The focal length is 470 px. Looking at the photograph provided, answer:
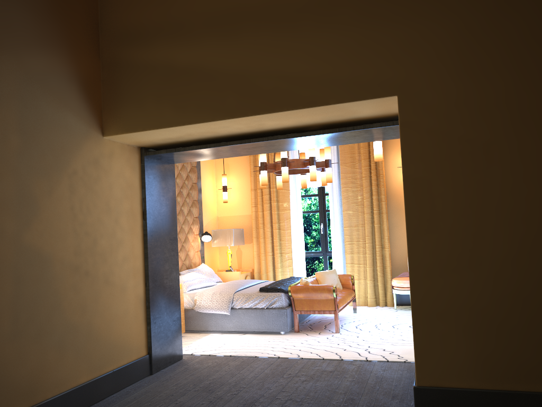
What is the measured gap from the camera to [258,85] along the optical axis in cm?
364

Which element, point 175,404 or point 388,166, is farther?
point 388,166

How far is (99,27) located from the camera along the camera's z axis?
4.13m

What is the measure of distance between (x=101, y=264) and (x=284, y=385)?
1.85 m

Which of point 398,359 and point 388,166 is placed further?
point 388,166

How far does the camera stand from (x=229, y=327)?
6170mm

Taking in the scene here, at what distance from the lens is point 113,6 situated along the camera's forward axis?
4.09 m

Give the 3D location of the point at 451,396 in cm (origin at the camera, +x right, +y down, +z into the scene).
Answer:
(119, 121, 310)

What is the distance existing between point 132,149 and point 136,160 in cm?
11

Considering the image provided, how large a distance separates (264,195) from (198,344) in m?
3.45

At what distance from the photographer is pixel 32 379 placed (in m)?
3.21

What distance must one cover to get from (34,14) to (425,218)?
3174 mm

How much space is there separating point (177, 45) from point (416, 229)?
2.41m

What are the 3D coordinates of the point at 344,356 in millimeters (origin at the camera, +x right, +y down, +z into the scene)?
(744, 1450, 4764)

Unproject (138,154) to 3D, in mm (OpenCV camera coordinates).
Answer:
(-1289, -574, 4581)

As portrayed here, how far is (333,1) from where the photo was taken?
11.4 ft

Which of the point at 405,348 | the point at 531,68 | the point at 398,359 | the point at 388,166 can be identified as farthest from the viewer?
the point at 388,166

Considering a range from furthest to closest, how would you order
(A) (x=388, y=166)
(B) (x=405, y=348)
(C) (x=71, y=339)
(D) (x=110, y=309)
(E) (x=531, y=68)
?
(A) (x=388, y=166), (B) (x=405, y=348), (D) (x=110, y=309), (C) (x=71, y=339), (E) (x=531, y=68)

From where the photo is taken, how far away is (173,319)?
4907 mm

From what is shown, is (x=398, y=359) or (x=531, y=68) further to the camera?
(x=398, y=359)

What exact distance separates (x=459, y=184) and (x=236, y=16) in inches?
83.8

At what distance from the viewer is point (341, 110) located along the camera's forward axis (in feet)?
11.8

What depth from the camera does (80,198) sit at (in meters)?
3.77
